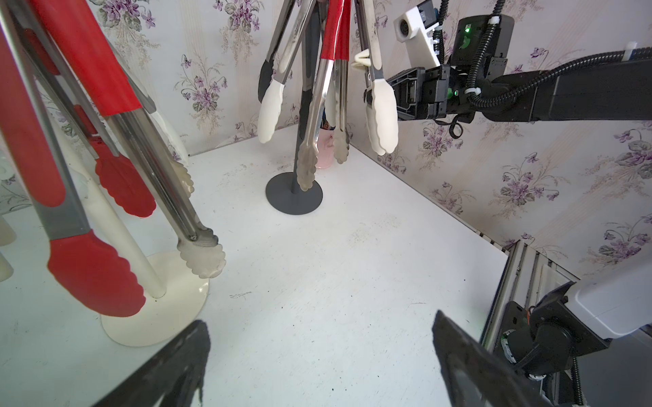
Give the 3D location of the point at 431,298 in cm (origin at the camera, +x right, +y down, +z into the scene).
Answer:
(21.4, 18.1, 44.8)

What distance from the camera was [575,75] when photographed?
0.839 ft

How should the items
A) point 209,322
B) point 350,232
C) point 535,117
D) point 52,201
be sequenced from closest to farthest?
point 52,201, point 535,117, point 209,322, point 350,232

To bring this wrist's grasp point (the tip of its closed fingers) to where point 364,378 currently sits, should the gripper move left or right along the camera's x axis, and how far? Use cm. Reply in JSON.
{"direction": "right", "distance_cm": 6.2}

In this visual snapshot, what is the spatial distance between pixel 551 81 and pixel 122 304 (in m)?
0.48

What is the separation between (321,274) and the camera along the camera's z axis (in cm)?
43.4

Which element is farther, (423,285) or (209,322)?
(423,285)

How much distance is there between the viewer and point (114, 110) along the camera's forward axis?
0.15m

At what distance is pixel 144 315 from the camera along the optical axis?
0.33 m

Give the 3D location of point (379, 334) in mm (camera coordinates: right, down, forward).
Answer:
(97, 211, 383)

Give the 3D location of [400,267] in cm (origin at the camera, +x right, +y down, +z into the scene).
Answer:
(16.4, 13.2, 48.2)

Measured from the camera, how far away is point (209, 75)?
0.55 m

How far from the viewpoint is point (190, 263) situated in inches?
9.42

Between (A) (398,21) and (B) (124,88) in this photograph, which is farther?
(A) (398,21)

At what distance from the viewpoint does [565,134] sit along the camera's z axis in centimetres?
49.1

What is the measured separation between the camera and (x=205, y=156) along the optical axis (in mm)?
591

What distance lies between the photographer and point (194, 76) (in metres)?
0.53

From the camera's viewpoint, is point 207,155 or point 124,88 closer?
point 124,88

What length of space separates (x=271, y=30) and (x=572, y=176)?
78.7 cm

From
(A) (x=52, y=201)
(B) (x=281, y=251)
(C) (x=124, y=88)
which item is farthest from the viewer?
(B) (x=281, y=251)

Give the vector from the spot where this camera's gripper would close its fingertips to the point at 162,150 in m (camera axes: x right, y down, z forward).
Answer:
(-0.131, -0.089, 0.091)

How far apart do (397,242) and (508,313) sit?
0.783ft

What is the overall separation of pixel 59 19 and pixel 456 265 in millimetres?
639

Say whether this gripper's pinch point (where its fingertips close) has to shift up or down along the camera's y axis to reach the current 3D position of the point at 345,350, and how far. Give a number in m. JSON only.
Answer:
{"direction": "down", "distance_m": 0.169}

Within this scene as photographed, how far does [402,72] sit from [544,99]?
175 mm

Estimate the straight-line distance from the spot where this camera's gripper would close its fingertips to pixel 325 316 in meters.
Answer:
0.32

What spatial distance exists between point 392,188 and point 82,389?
0.67 metres
